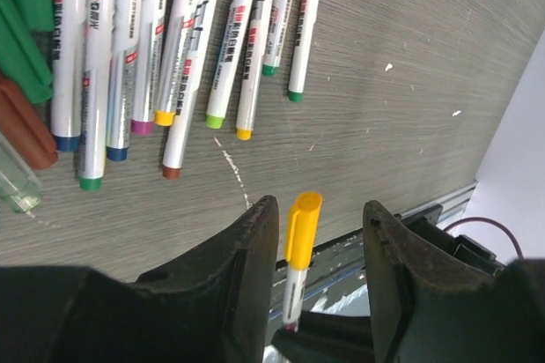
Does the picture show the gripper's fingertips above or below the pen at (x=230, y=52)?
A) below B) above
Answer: A) below
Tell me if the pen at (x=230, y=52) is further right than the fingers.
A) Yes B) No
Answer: B) No
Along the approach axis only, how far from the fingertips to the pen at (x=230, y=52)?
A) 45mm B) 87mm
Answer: B) 87mm
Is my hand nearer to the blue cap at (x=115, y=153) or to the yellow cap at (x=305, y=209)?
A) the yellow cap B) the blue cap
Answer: A) the yellow cap
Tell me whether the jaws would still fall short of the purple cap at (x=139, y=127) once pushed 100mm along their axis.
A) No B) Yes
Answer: A) No
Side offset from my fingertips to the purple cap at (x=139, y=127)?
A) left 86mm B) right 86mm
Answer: A) left 86mm
